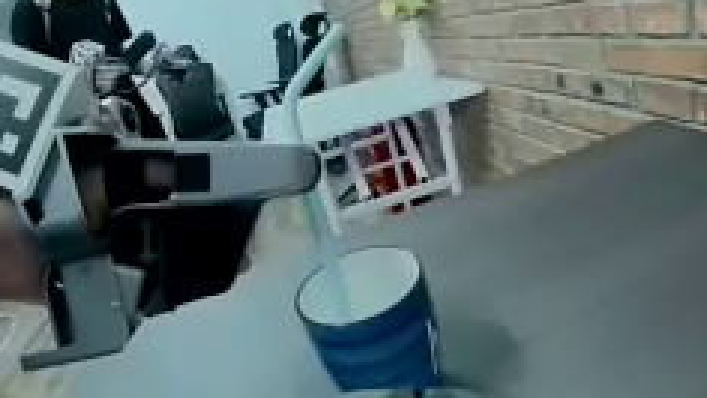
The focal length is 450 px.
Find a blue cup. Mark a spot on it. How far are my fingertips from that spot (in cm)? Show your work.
Where the fingertips would meet: pixel (395, 380), depth ≈ 10.7 cm
Blue cup: pixel (366, 306), depth ≈ 23.7 cm
Forward = object depth - fingertip depth = 23.7 - 10.7 = 13.0 cm
Right of the fingertips ≈ -2.3 cm
Down from the fingertips ≈ 2.2 cm
Straight-line distance = √(forward² + right² + down²) = √(13.0² + (-2.3)² + 2.2²) = 13.4 cm
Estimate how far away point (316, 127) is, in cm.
121.3
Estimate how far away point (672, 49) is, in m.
0.588
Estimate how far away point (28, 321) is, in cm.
204.3
